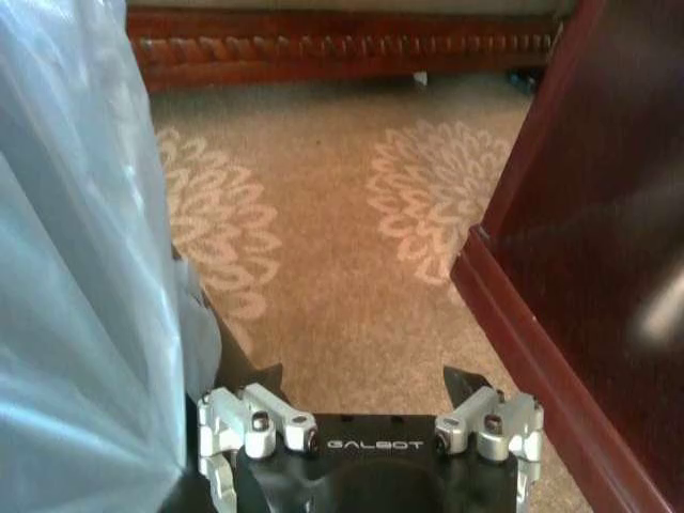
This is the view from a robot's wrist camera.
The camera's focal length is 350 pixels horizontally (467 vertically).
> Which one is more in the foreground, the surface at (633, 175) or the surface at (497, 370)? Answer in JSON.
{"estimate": "surface at (633, 175)"}
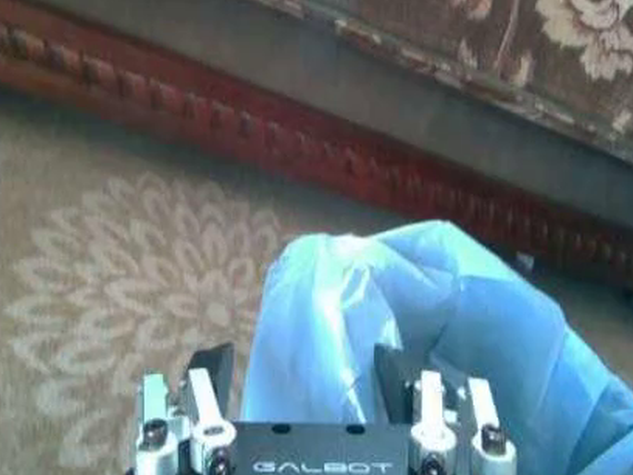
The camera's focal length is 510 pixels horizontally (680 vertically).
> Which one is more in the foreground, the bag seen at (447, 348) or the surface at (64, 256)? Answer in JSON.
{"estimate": "bag seen at (447, 348)"}
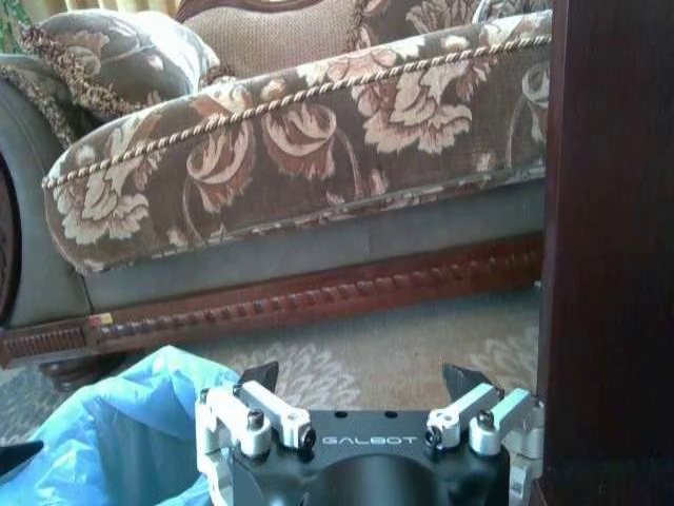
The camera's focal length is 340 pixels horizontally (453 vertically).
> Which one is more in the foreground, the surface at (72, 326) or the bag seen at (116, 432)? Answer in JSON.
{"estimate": "bag seen at (116, 432)"}
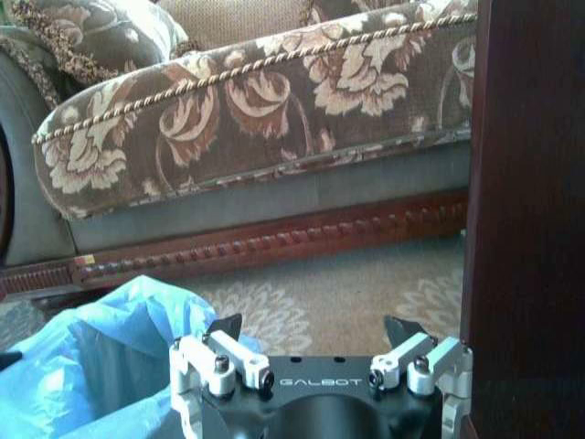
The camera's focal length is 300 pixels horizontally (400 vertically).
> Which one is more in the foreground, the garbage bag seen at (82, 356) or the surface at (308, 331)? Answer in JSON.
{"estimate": "garbage bag seen at (82, 356)"}
